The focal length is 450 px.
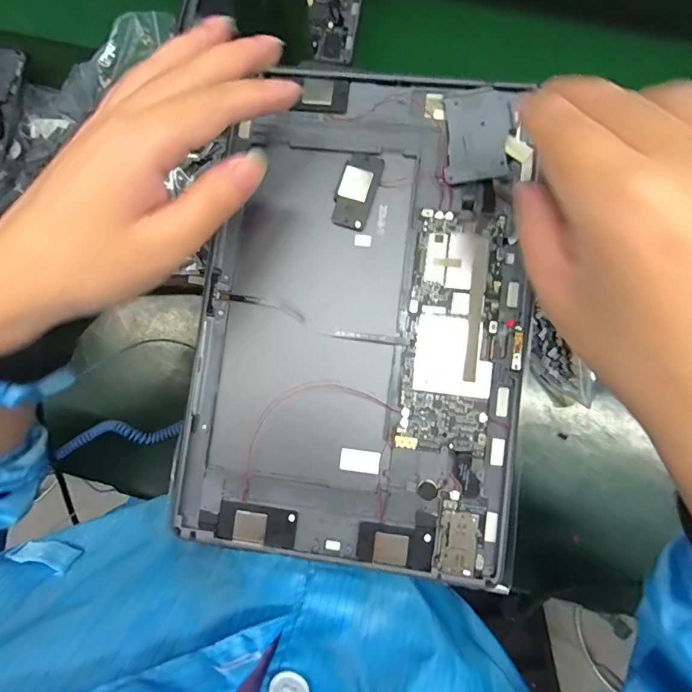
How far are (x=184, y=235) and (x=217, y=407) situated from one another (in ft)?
0.308

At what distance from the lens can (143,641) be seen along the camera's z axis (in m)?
0.215

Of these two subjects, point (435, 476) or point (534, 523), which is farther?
point (534, 523)

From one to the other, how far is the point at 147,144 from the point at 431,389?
165 mm

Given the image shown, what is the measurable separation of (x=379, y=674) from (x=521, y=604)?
96.1 centimetres

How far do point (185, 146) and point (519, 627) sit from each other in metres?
1.174

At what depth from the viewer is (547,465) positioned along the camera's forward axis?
380 mm

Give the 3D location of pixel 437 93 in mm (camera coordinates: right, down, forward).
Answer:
(49, -136, 240)

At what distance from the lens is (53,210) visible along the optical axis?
0.170 m

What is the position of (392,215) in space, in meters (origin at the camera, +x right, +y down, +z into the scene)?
(0.025, -0.069, 0.238)

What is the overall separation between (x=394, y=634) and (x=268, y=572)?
0.282 feet

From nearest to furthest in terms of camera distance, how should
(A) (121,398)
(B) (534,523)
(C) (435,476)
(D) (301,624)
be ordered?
(C) (435,476), (D) (301,624), (B) (534,523), (A) (121,398)

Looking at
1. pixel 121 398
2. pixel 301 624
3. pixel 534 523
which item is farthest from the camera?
pixel 121 398

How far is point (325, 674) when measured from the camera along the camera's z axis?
9.29 inches

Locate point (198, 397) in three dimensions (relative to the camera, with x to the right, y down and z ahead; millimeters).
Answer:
(-78, 27, 235)

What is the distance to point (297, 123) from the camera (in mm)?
245

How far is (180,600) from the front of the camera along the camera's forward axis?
243 millimetres

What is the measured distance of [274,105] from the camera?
7.64 inches

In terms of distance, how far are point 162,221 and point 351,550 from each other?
17.7 cm

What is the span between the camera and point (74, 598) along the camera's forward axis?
236 millimetres

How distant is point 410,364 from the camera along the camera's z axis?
0.229m

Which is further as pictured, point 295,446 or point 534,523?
point 534,523

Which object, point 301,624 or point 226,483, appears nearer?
point 226,483
